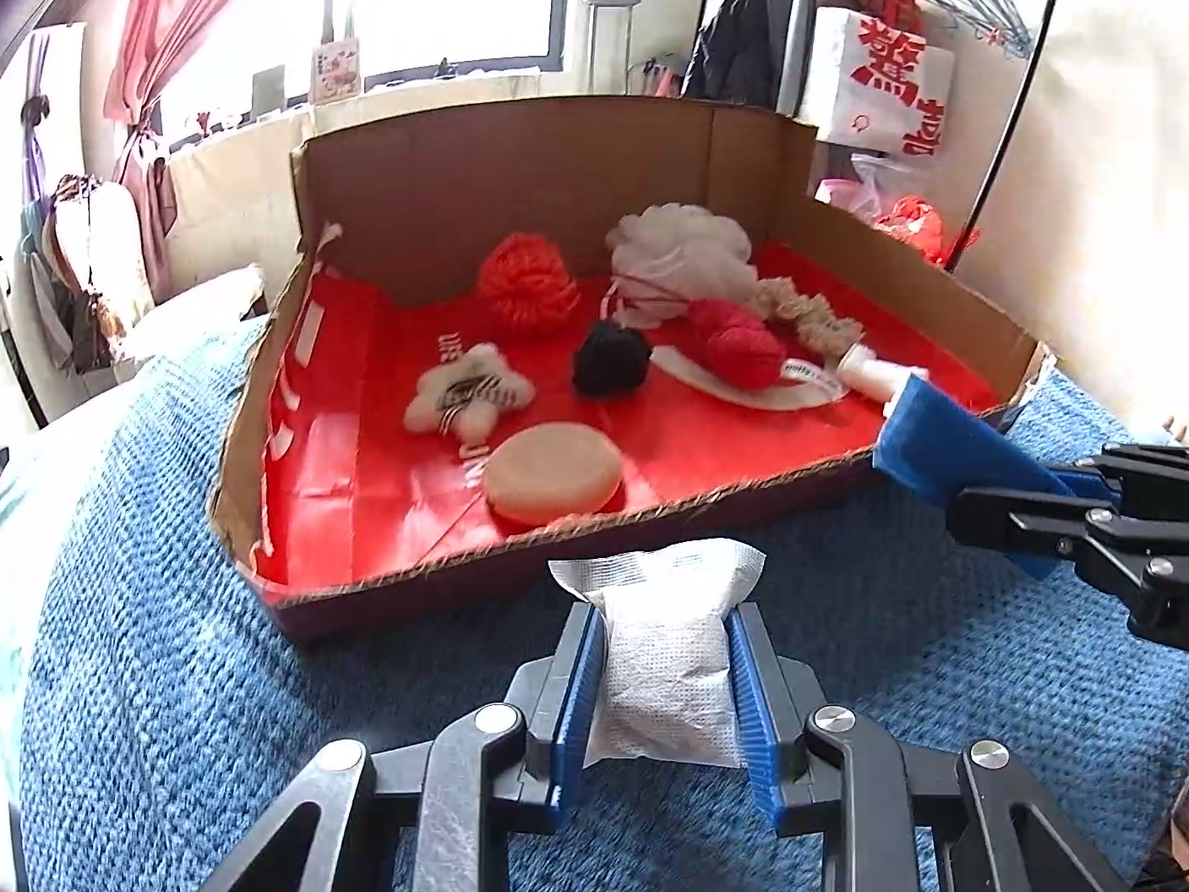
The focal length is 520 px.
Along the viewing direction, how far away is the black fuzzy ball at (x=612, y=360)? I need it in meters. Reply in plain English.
In camera coordinates, the black fuzzy ball at (x=612, y=360) has a depth of 0.231 meters.
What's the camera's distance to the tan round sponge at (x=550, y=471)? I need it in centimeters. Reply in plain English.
Measured from the camera, the tan round sponge at (x=550, y=471) is 19.7 centimeters away.
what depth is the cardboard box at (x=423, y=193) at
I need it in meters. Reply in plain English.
From the lens, the cardboard box at (x=423, y=193) is about 0.270 meters away.
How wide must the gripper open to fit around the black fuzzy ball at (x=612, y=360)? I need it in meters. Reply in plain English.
The black fuzzy ball at (x=612, y=360) measures 0.035 meters across.
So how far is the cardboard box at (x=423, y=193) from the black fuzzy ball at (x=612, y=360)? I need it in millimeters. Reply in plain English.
The estimated distance from the black fuzzy ball at (x=612, y=360) to the cardboard box at (x=423, y=193) is 188 millimeters.
